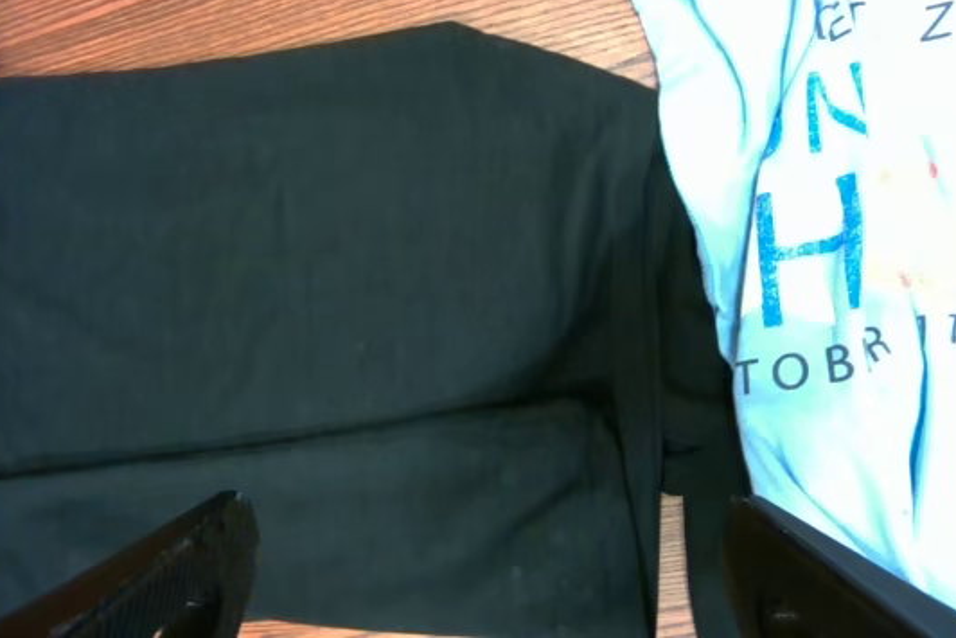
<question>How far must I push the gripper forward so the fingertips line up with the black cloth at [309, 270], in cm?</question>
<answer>Around 22.9 centimetres forward.</answer>
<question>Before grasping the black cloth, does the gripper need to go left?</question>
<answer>yes</answer>
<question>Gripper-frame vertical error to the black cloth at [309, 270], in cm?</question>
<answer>You'd move 4.1 centimetres down.</answer>
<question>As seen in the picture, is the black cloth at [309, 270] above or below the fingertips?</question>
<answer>In the picture, the black cloth at [309, 270] is above the fingertips.</answer>
